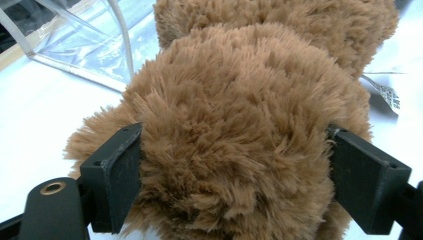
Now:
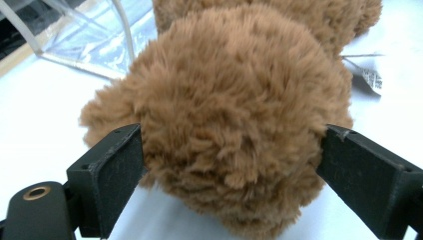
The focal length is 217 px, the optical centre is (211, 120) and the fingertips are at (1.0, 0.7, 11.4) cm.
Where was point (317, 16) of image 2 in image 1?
[339, 37]
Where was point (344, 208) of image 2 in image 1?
out of view
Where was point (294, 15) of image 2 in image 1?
[314, 37]
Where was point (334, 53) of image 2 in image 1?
[355, 77]
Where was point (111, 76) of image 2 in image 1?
[106, 83]
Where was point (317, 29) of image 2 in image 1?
[338, 52]
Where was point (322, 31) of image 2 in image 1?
[344, 54]
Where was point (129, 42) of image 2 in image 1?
[127, 48]
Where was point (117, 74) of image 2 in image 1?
[113, 81]
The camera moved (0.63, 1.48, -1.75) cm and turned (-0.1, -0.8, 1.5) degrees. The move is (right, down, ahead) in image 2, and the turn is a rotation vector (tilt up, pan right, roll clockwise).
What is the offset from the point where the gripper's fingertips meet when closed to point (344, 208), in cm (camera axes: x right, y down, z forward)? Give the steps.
Match in image 1: out of view, so can't triangulate
Depth by eye ≈ 15.7 cm
Right of the camera ≈ 9.7 cm
Down from the camera ≈ 6.5 cm
From the fingertips = (right, down, depth) - fingertips = (9.7, 6.5, 15.7) - (1.0, 0.7, 11.4) = (8.7, 5.8, 4.3) cm
If I closed now, would that point be between the fingertips? no
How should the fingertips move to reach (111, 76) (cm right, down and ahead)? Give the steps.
Match in image 1: (106, 83)
Lens distortion: small
With the camera's turn undone = (106, 83) rotated by (0.1, 0.8, -1.5) degrees = (109, 86)
Disparity in y = 86 - 76 = 10 px
Pixels from centre = 86 - 120 = -34 px
Depth = (focal length · move down - pixels from centre · move ahead) / disparity = (217 · 1.48 - (-34) · (-1.75)) / 10 = (321.16 - 59.5) / 10 = 261.66 / 10 = 26.2 cm
Right of the camera = (x - centre x) · depth / focal length = (111 - 211) · 26.2 / 217 = -12.1 cm
Down from the camera = (y - centre y) · depth / focal length = (76 - 120) · 26.2 / 217 = -5.3 cm
From the fingertips = (right, down, depth) - fingertips = (-12.1, -5.3, 26.2) - (1.0, 0.7, 11.4) = (-13.1, -6.0, 14.8) cm
If I closed now, would that point be between the fingertips? no
